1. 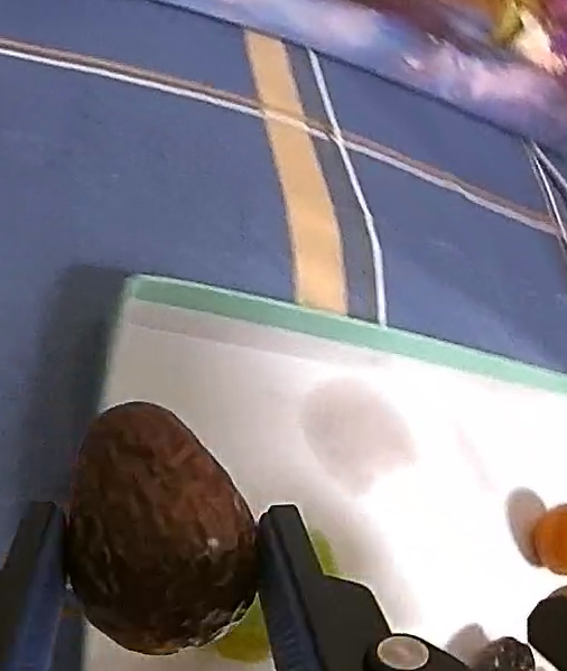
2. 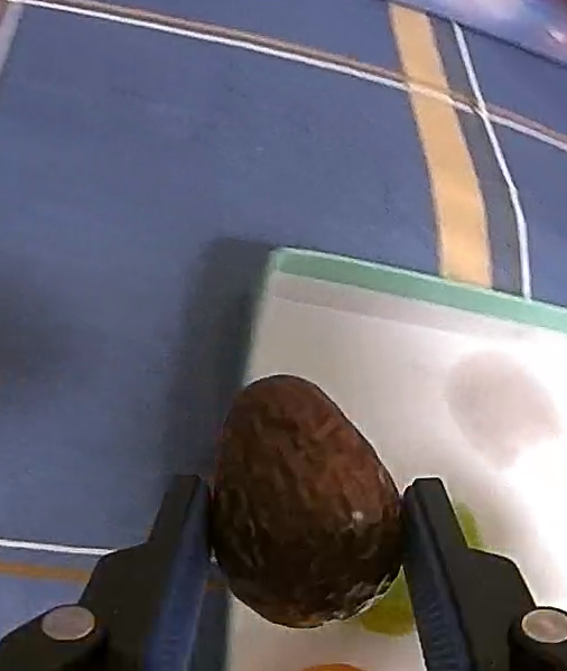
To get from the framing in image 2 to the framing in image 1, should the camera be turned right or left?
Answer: Right
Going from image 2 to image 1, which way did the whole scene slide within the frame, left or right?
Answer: Left
